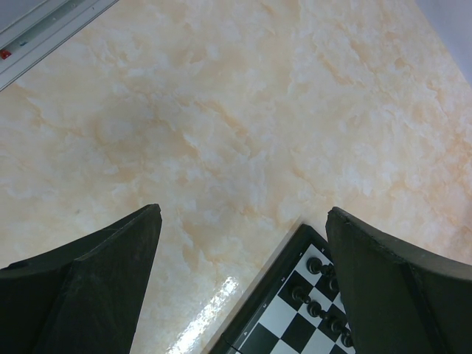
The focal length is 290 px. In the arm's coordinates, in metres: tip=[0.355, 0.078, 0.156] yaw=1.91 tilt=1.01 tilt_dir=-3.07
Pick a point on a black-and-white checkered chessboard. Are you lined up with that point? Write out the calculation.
Black-and-white checkered chessboard: pixel (285, 330)
Where the gripper would land, going straight down: (186, 208)
Error right in the picture ≈ 0.100 m
Error up in the picture ≈ -0.124 m
Picture right, in the arm's axes = (cos(yaw), sin(yaw)) = (cos(1.91), sin(1.91)) = (-0.333, 0.943)
Picture up, in the arm's axes = (-sin(yaw), cos(yaw)) = (-0.943, -0.333)
Move = error right × picture right + error up × picture up = 0.100 × (-0.333, 0.943) + (-0.124) × (-0.943, -0.333) = (0.084, 0.136) m
New position = tip + move = (0.355, 0.078) + (0.084, 0.136) = (0.439, 0.214) m
Length of the move = √(0.084² + 0.136²) = 0.160 m
Lined up (within 0.02 m)? 0.160 ≥ 0.02, so no
